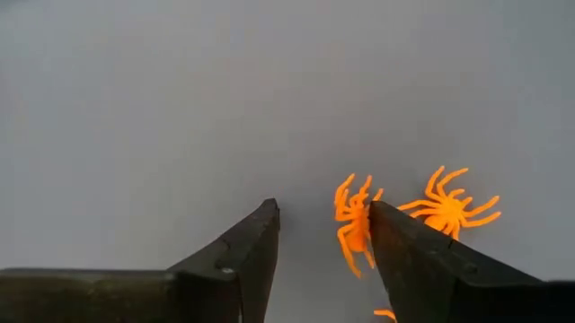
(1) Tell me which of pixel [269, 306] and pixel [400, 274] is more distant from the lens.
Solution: pixel [269, 306]
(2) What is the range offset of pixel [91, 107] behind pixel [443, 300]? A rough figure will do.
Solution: 67 millimetres
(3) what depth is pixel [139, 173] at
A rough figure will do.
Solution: 125 millimetres
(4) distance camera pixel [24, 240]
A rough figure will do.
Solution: 126 millimetres
